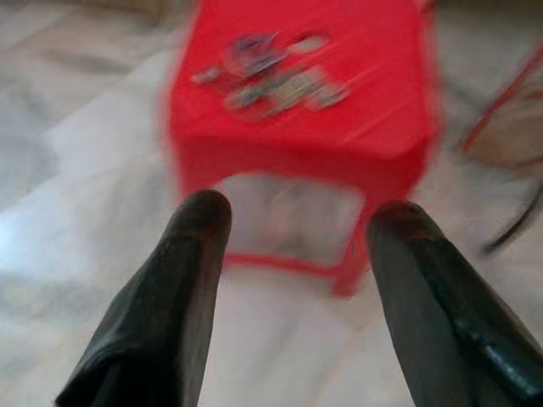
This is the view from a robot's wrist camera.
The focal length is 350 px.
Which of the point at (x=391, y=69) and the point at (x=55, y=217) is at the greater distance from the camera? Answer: point at (x=55, y=217)
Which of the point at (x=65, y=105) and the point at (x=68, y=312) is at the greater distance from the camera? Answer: point at (x=65, y=105)
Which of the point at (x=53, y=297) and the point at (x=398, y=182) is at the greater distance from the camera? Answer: point at (x=53, y=297)
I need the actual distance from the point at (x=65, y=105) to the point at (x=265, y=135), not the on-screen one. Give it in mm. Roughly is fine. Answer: 784
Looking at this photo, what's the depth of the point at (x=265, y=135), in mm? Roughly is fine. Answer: 312
